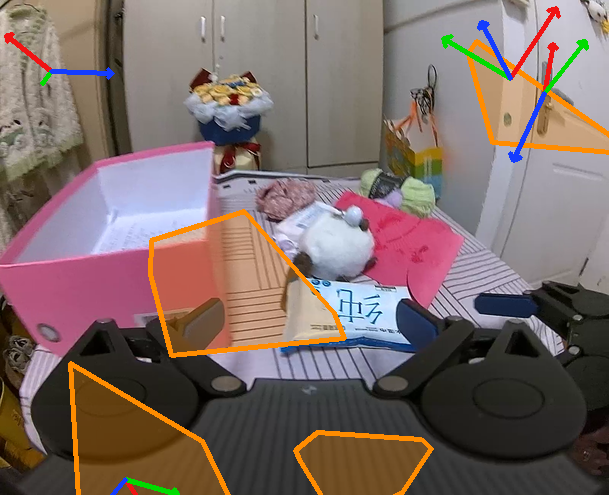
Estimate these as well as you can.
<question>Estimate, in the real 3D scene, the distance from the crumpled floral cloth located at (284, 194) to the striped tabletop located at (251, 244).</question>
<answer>105 millimeters</answer>
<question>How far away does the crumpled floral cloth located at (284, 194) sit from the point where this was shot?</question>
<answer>439 millimeters</answer>
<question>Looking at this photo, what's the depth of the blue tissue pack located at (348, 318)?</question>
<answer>227 millimeters</answer>
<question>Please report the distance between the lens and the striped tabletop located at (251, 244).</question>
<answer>377 millimeters</answer>
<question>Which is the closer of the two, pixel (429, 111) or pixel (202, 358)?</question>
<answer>Pixel (202, 358)</answer>
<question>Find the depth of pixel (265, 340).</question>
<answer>237 millimeters</answer>
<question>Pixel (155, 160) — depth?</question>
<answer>386 millimeters</answer>
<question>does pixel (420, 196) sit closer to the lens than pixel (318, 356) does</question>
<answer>No</answer>
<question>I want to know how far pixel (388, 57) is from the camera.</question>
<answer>1068 millimeters</answer>
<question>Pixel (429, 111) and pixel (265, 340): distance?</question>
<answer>892 millimeters</answer>
